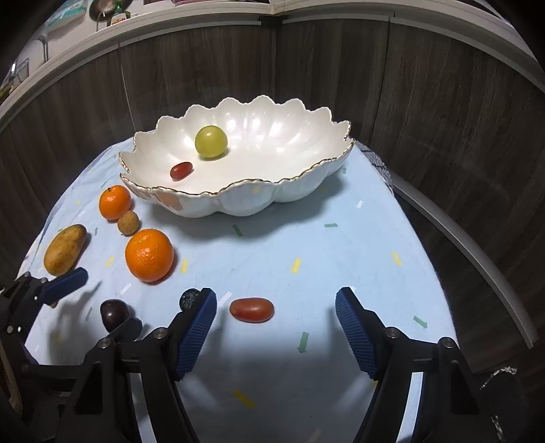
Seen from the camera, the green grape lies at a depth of 254 mm.
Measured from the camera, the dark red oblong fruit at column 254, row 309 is 134 mm away.
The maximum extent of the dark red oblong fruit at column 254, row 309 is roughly 31 mm.
